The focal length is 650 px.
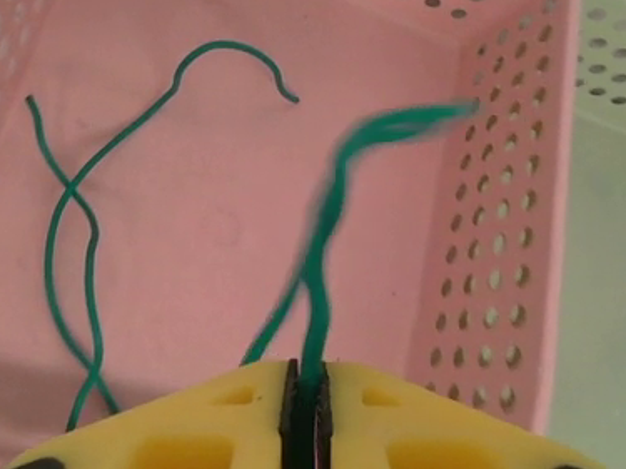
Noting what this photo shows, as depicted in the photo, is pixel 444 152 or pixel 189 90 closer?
pixel 189 90

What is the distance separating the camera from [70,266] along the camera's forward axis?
25.1 centimetres

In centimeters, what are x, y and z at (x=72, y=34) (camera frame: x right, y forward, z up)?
(-10.1, 26.7, 8.4)

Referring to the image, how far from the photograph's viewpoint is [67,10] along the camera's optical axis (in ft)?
0.88

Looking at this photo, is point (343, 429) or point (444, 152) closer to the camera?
point (343, 429)

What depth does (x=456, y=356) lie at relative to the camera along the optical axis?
0.26 m

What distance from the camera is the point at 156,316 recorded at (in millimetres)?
258

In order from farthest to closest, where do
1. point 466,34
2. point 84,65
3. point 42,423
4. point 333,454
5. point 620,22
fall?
point 466,34 → point 620,22 → point 84,65 → point 42,423 → point 333,454

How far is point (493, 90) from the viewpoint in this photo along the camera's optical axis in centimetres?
29.2

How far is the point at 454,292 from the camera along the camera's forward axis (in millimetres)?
274

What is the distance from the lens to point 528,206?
9.87 inches

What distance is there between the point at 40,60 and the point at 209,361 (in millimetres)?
140

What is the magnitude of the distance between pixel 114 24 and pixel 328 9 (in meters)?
0.10

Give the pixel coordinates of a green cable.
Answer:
(324, 237)

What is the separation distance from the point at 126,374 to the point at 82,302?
0.03m

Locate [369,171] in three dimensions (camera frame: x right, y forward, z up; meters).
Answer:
(0.026, 0.302, 0.030)

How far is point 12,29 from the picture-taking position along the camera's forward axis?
0.743 ft

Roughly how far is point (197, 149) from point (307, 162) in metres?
0.05
